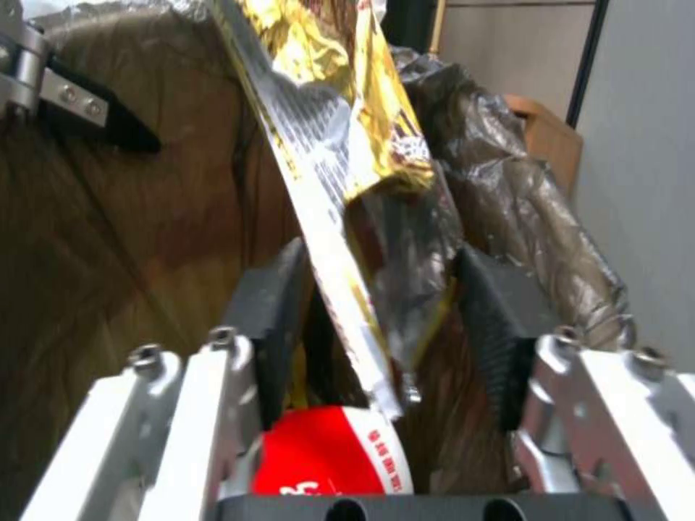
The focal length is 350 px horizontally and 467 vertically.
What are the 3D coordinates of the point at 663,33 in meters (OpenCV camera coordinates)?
(0.513, -0.277, 0.569)

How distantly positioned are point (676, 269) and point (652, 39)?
0.290m

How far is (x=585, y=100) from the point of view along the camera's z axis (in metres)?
0.655

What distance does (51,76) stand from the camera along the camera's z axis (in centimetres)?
15.7

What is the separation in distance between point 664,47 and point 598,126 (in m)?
0.119

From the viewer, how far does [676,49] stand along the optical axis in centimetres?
56.0

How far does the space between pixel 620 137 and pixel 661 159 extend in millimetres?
66

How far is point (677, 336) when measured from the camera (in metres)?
0.592

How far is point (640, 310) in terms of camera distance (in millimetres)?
627

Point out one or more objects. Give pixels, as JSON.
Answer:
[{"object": "yellow snack wrapper", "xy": [341, 144]}]

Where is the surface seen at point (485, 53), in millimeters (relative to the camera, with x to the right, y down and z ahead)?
(304, -344, 777)

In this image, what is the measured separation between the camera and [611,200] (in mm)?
640

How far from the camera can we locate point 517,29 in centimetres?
72.4

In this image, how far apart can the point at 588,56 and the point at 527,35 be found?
4.76 inches

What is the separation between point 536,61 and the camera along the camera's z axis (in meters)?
0.707
